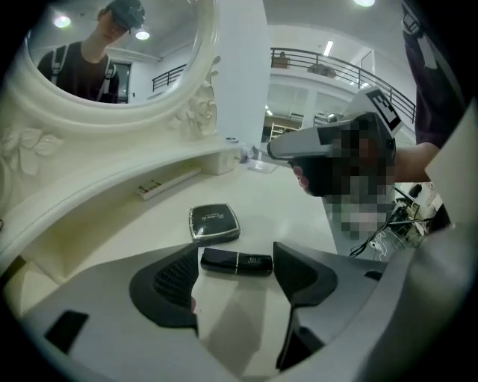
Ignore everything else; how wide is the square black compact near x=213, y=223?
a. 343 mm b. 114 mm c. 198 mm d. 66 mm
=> d. 66 mm
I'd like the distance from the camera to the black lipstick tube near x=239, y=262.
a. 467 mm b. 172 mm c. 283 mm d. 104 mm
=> d. 104 mm
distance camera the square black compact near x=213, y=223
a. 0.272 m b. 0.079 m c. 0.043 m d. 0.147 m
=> d. 0.147 m
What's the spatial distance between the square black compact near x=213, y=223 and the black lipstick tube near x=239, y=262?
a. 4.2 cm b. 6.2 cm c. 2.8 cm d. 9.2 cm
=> b. 6.2 cm
